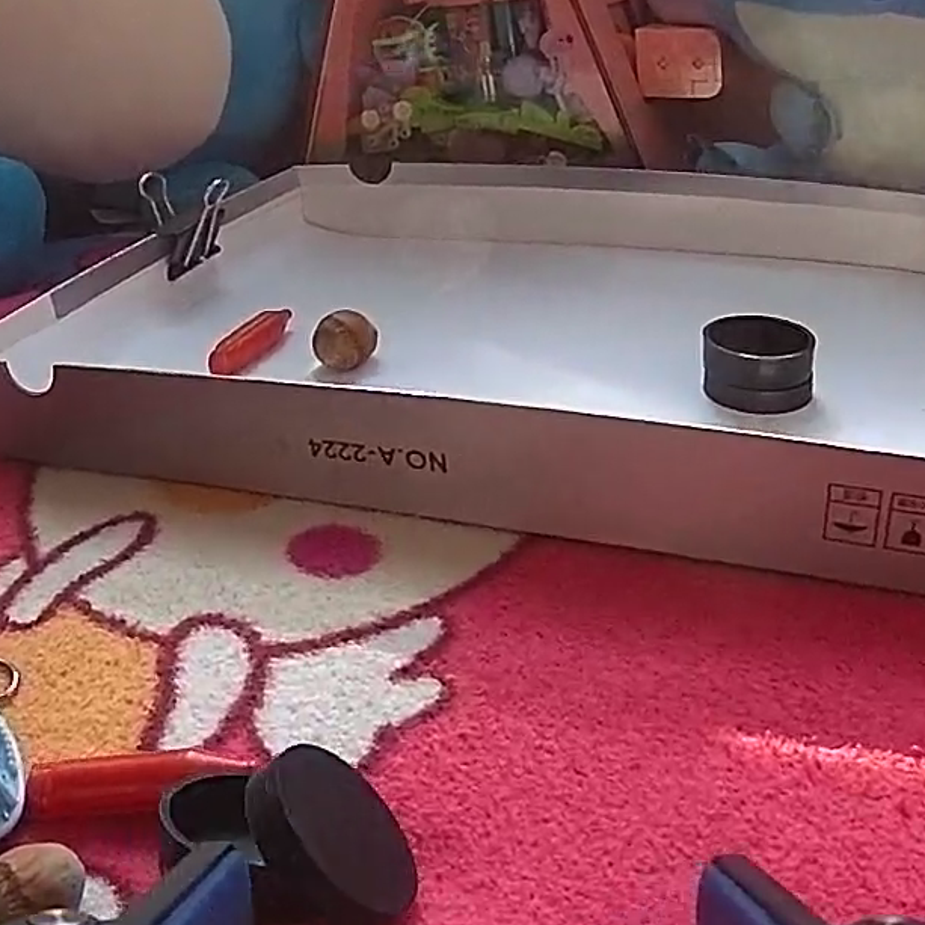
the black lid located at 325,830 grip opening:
32 mm
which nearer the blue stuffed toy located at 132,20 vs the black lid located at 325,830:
The black lid
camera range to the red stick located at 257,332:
365 mm
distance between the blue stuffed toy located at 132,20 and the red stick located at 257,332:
223 mm
